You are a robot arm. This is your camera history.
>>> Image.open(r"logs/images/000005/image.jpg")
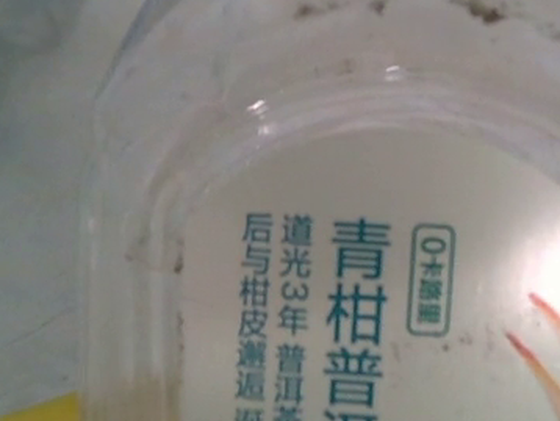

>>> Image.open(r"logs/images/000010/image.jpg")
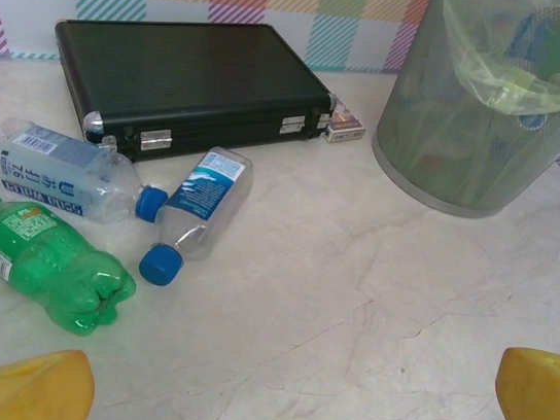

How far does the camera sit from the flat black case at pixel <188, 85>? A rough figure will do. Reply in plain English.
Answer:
The estimated depth of the flat black case at pixel <188, 85> from the camera is 46 cm.
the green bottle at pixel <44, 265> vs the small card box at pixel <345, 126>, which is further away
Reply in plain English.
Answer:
Comparing how far the green bottle at pixel <44, 265> and the small card box at pixel <345, 126> are from the camera, the farther is the small card box.
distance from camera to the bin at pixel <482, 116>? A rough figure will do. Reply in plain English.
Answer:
The depth of the bin at pixel <482, 116> is 40 cm.
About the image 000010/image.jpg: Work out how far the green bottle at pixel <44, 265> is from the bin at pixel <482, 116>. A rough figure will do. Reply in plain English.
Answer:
The direct distance between the green bottle at pixel <44, 265> and the bin at pixel <482, 116> works out to 41 cm.
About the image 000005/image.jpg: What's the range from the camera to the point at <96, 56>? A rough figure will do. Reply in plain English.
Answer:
The camera is separated from the point at <96, 56> by 24 cm.
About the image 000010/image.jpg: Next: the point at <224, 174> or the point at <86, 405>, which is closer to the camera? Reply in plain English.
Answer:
Of the two, the point at <224, 174> and the point at <86, 405>, the one nearest the camera is the point at <86, 405>.
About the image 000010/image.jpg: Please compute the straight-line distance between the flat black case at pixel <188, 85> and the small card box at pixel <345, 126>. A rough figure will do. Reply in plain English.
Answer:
Measured in 3D, the distance from the flat black case at pixel <188, 85> to the small card box at pixel <345, 126> is 22 cm.
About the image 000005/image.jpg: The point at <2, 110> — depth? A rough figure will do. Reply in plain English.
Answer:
The camera is separated from the point at <2, 110> by 24 cm.
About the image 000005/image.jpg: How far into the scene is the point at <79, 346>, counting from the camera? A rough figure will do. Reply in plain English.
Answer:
The point at <79, 346> lies at roughly 22 cm from the camera.
